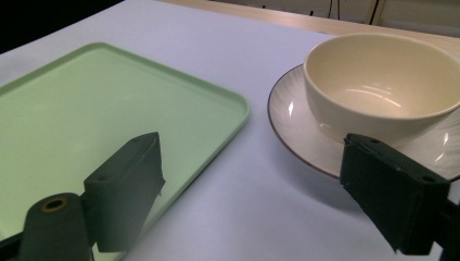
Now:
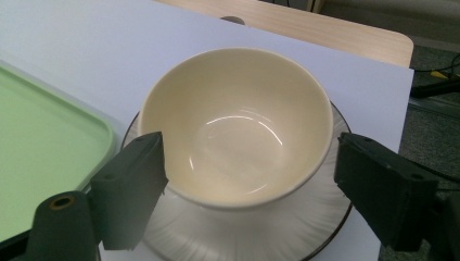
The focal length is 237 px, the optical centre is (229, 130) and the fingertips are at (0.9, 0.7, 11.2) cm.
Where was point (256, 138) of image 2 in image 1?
[375, 107]
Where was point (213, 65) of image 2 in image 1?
[343, 47]
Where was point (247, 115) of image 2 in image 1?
[366, 90]
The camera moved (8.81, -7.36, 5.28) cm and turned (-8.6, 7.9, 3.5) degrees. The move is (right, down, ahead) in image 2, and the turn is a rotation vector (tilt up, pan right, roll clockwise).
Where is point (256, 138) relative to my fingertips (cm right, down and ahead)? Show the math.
Same point in image 1: (375, 107)
Lens distortion: small
With the camera's turn undone = (375, 107) rotated by (8.6, -7.9, -3.5) degrees = (334, 66)
Disparity in x = 334 - 256 = 78 px
Pixels from centre = 334 - 229 = 105 px
Depth = (focal length * move right - pixels from centre * move ahead) / disparity = (237 * 8.81 - 105 * 5.28) / 78 = (2087.97 - 554.4) / 78 = 1533.57 / 78 = 19.7 cm
Right of the camera = (x - centre x) * depth / focal length = (256 - 229) * 19.7 / 237 = 2.2 cm
Down from the camera = (y - centre y) * depth / focal length = (138 - 130) * 19.7 / 237 = 0.7 cm
Offset = (right, down, depth) - fingertips = (2.2, 0.7, 19.7) - (0.9, 0.7, 11.2) = (1.3, 0.0, 8.5) cm
Between the fingers? no
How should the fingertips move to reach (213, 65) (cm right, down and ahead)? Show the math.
Same point in image 1: (343, 47)
Lens distortion: small
With the camera's turn undone = (343, 47) rotated by (8.6, -7.9, -3.5) degrees = (305, 4)
Disparity in x = 305 - 213 = 92 px
Pixels from centre = 305 - 229 = 76 px
Depth = (focal length * move right - pixels from centre * move ahead) / disparity = (237 * 8.81 - 76 * 5.28) / 92 = (2087.97 - 401.28) / 92 = 1686.69 / 92 = 18.3 cm
Right of the camera = (x - centre x) * depth / focal length = (213 - 229) * 18.3 / 237 = -1.2 cm
Down from the camera = (y - centre y) * depth / focal length = (65 - 130) * 18.3 / 237 = -5.0 cm
Offset = (right, down, depth) - fingertips = (-1.2, -5.0, 18.3) - (0.9, 0.7, 11.2) = (-2.1, -5.7, 7.1) cm
Between the fingers? no
